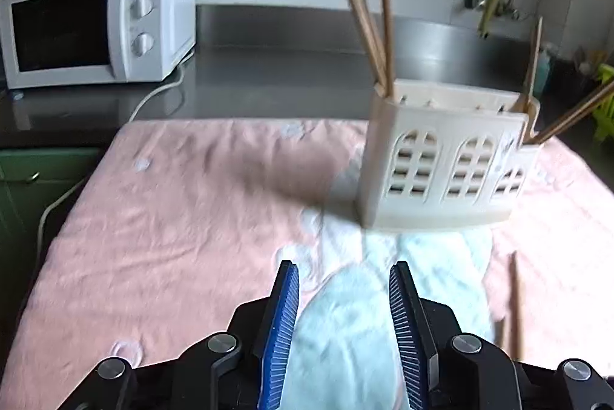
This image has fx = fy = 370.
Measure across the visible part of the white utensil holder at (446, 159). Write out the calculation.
Actual span ≈ 15.4 cm
Edges: (442, 229), (459, 85)
Span in pixels = √((459 - 442)² + (229 - 85)²) = 145 px
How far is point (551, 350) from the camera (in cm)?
27.2
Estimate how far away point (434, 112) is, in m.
0.314
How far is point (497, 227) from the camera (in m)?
0.412
